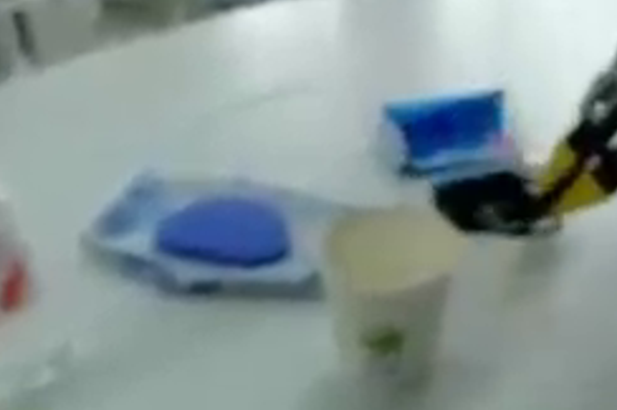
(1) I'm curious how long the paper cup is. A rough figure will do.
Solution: It's about 89 millimeters long.
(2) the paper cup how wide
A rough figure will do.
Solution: 58 millimeters, roughly.
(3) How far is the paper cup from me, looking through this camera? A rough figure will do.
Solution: Approximately 271 millimeters.
